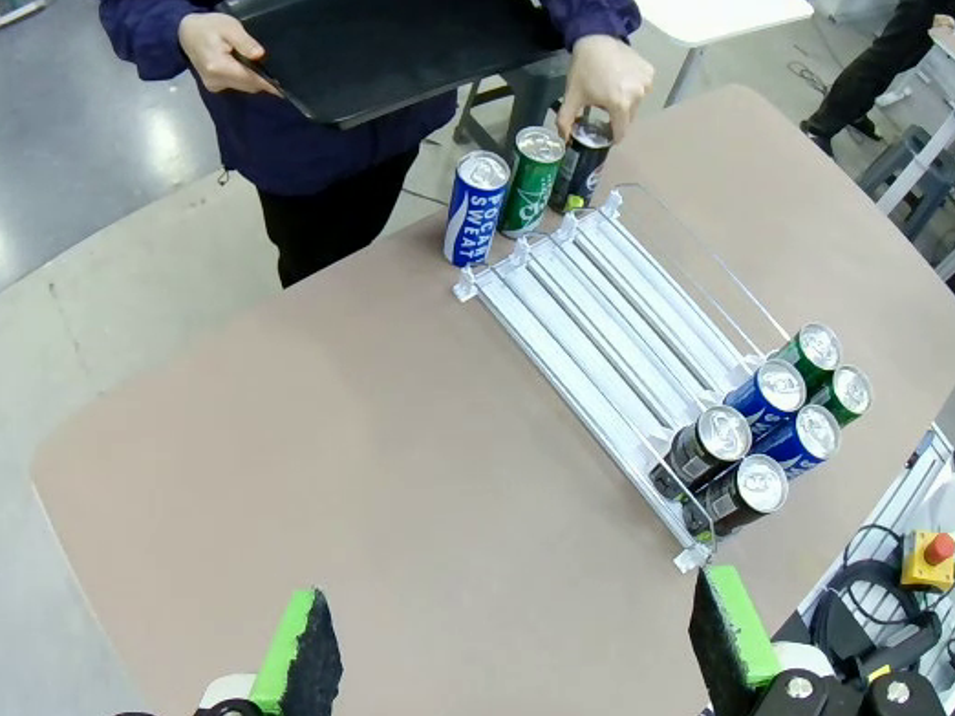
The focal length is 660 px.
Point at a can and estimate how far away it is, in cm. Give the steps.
Pixel: (482, 173)
Edges: (451, 205), (498, 214)
Apparent size = √((498 - 451)² + (214 - 205)²) = 48 px
Real size ≈ 4.8 cm
Distance = focal length × real size / apparent size = 660 × 4.8 / 48 = 66.0 cm
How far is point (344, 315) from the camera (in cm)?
67.3
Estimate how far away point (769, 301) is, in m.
0.77
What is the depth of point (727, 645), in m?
0.11
